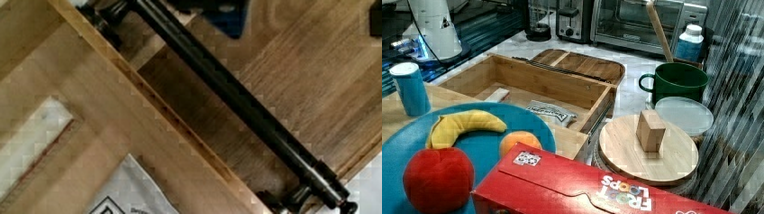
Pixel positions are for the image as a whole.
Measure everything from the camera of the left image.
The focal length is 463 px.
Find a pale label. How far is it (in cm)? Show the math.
Location: (18, 156)
Edge pixels: (6, 141), (33, 167)
Size in the image = √((33 − 6)² + (167 − 141)²) = 37 px
Physical size ≈ 3.3 cm
Distance from the camera = focal length × physical size ÷ size in the image = 463 × 3.3 ÷ 37 = 41.3 cm
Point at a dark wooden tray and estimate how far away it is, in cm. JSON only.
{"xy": [355, 71], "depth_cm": 45.1}
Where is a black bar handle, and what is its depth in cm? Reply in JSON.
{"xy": [232, 100], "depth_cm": 38.8}
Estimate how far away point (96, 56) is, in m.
0.45
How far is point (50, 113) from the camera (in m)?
0.42
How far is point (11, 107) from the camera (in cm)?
45.1
